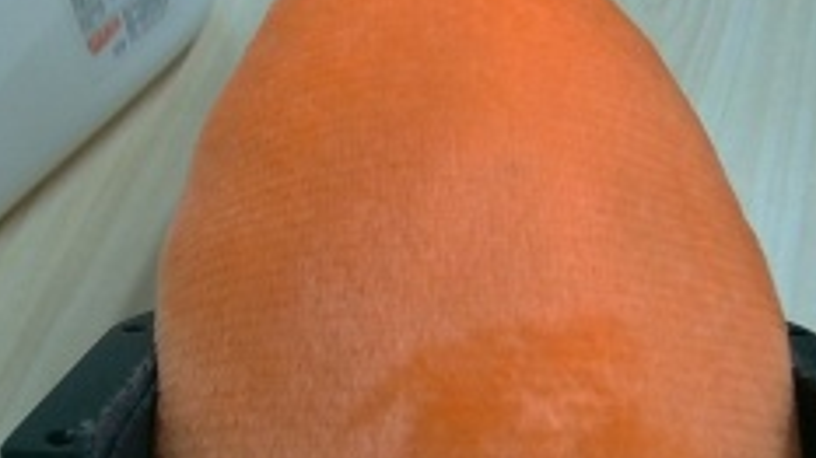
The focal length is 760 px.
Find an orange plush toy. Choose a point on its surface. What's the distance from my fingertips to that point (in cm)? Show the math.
Where the fingertips would meet: pixel (450, 358), depth ≈ 11.4 cm
Orange plush toy: pixel (481, 445), depth ≈ 5.8 cm
Ahead = object depth - fingertip depth = 5.8 - 11.4 = -5.6 cm
Right of the fingertips ≈ -0.2 cm
Down from the fingertips ≈ 0.3 cm
Straight-line distance = √(ahead² + right² + down²) = √((-5.6)² + (-0.2)² + 0.3²) = 5.6 cm
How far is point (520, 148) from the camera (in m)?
0.064
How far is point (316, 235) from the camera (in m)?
0.064
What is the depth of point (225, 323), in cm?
6.7
